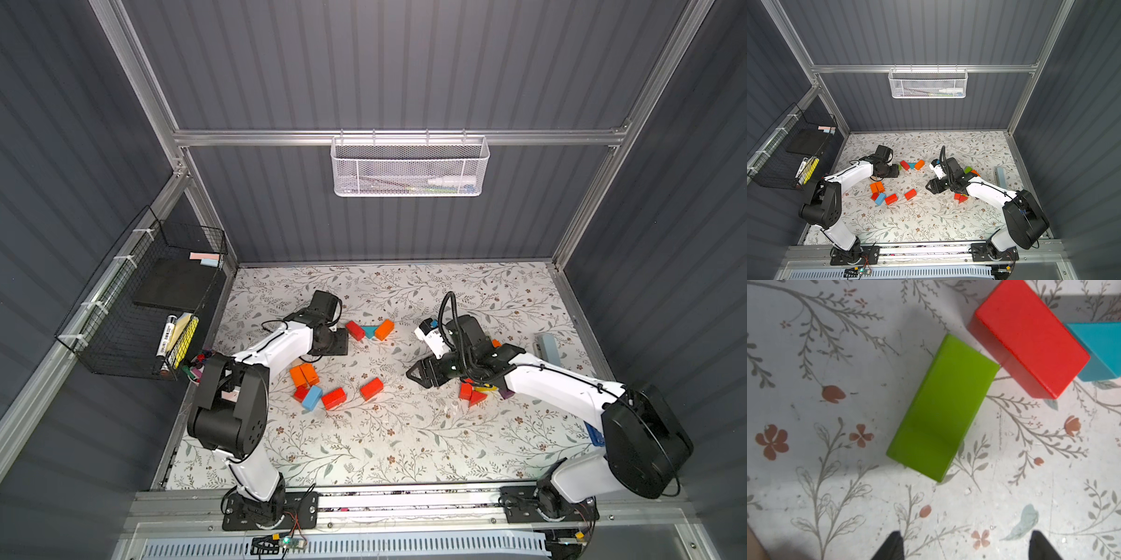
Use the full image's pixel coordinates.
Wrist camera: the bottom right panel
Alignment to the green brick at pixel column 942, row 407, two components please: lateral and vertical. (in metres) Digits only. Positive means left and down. [0.010, -0.037]
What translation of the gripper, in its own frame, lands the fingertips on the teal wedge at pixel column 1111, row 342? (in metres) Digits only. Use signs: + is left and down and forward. [-0.075, -0.060, 0.062]
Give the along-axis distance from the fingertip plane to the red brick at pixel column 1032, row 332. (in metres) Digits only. 0.058
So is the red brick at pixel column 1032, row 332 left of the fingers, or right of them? right
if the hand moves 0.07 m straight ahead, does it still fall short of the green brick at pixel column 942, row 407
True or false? false
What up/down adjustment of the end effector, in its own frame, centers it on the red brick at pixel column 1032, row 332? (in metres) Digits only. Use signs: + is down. -0.065
